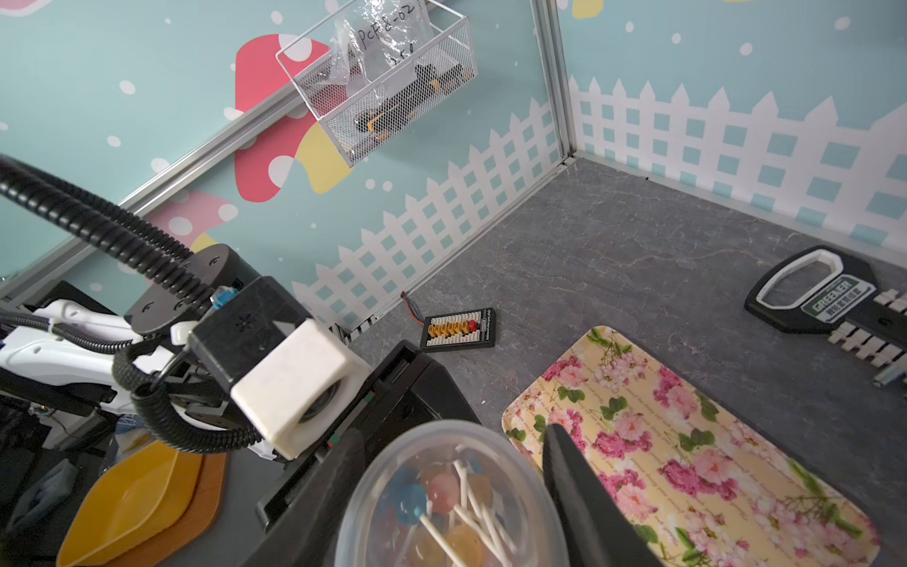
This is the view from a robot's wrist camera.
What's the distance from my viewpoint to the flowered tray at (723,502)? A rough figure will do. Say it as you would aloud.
Thirteen inches.
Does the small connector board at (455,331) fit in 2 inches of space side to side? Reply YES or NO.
NO.
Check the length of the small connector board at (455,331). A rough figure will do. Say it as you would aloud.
Six inches.
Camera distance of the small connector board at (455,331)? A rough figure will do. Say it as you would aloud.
Twenty-three inches.
